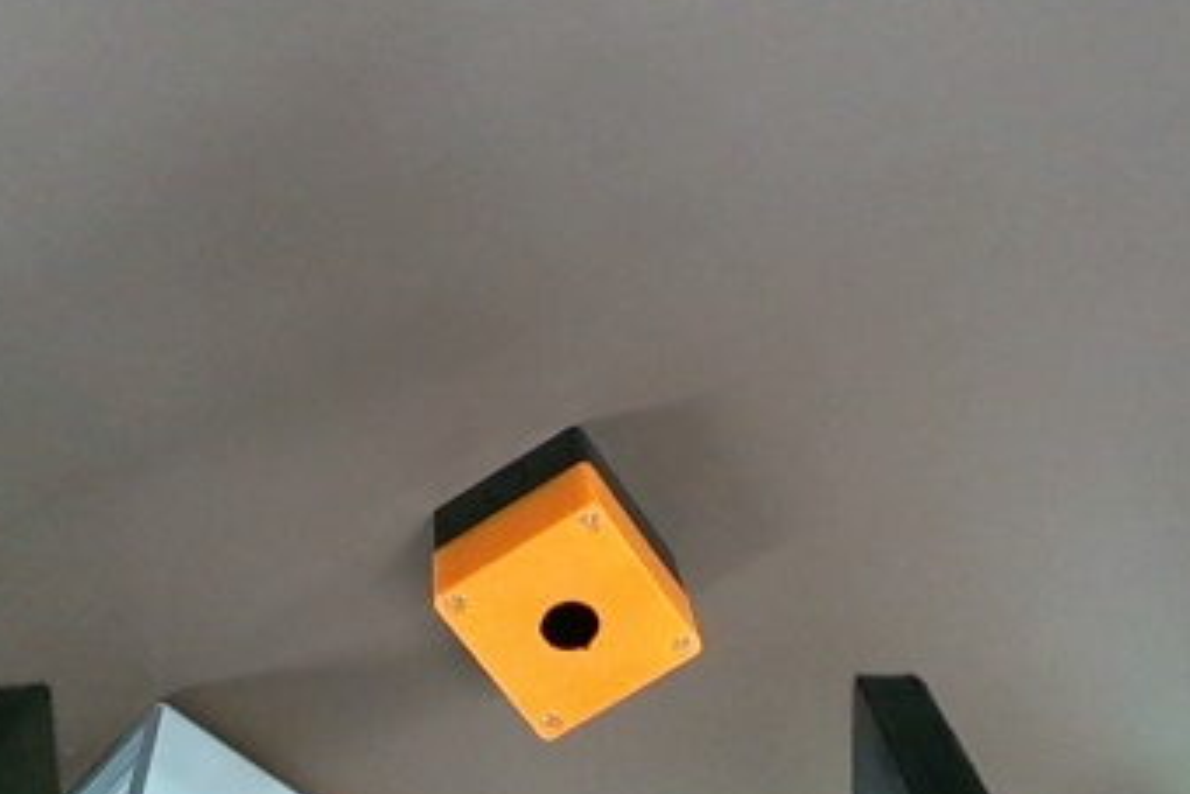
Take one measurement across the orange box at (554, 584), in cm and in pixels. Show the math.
Actual size ≈ 9.7 cm
Edges: (490, 481), (625, 697)
Size in the image = √((625 − 490)² + (697 − 481)²) = 255 px
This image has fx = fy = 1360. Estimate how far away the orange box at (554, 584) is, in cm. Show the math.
Distance from the camera = focal length × actual size / size in the image = 1360 × 9.7 / 255 = 51.7 cm
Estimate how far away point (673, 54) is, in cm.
50.0
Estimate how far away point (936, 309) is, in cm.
53.9
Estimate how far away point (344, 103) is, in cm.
49.6
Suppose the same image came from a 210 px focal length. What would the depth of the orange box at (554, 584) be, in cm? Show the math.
Distance from the camera = focal length × actual size / size in the image = 210 × 9.7 / 255 = 8.0 cm
